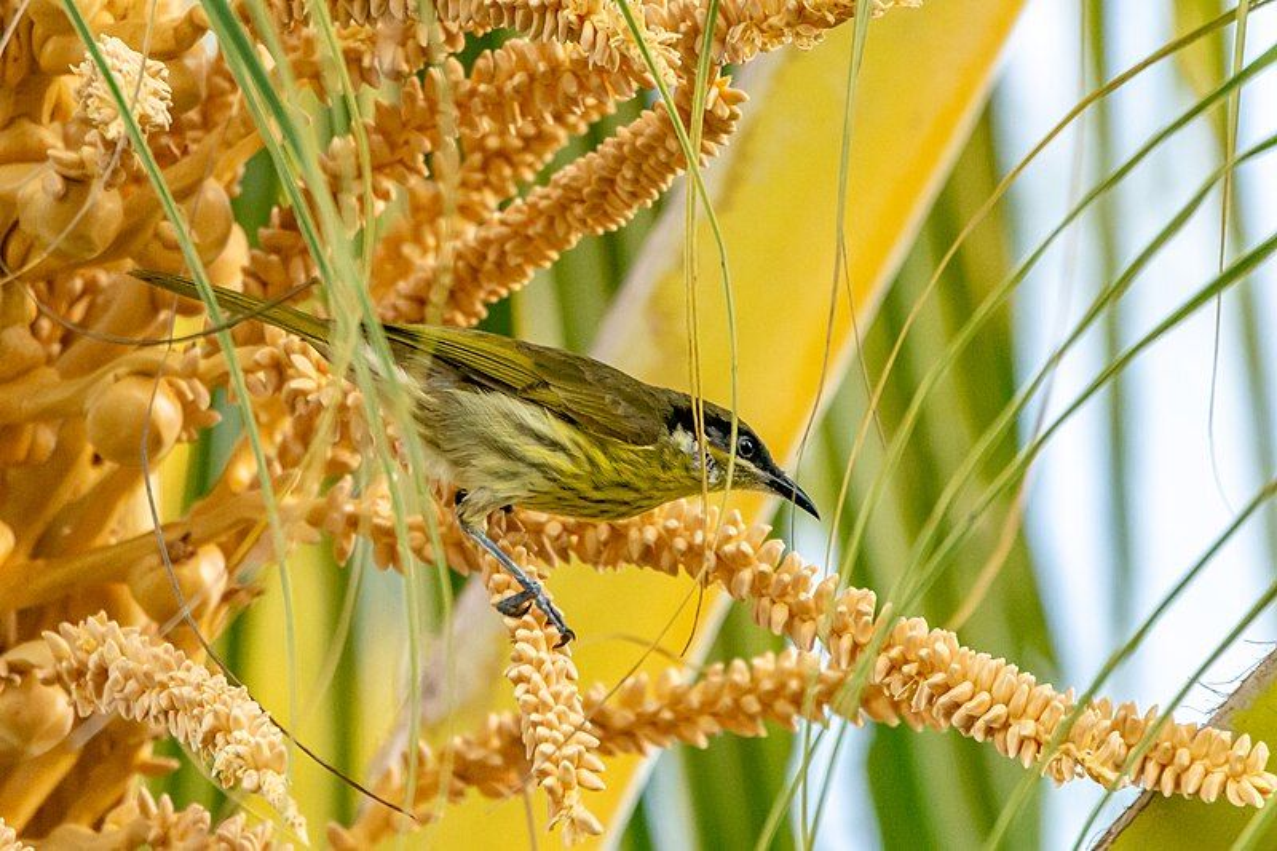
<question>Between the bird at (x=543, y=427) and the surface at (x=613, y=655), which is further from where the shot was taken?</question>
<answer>The bird at (x=543, y=427).</answer>
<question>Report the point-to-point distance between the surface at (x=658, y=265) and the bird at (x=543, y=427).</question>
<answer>15.0cm.</answer>
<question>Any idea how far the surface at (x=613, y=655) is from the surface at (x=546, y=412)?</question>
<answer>17.4cm.</answer>
